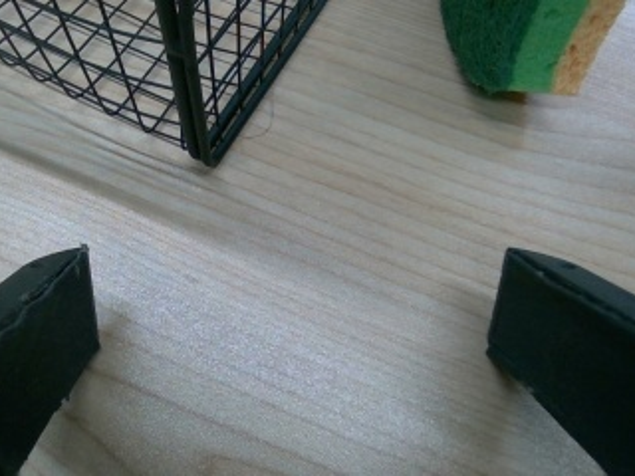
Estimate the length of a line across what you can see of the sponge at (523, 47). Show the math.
Actual size ~ 3.9 cm
Endpoints: (451, 47), (598, 47)
Size in pixels = 598 - 451 = 147 px
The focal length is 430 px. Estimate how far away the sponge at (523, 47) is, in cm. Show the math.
Distance from the camera = focal length * actual size / size in pixels = 430 * 3.9 / 147 = 11.4 cm
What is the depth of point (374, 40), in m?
0.142
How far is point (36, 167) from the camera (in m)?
0.120
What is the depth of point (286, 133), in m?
0.124
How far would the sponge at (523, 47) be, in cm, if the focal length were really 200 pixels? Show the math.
Distance from the camera = focal length * actual size / size in pixels = 200 * 3.9 / 147 = 5.3 cm
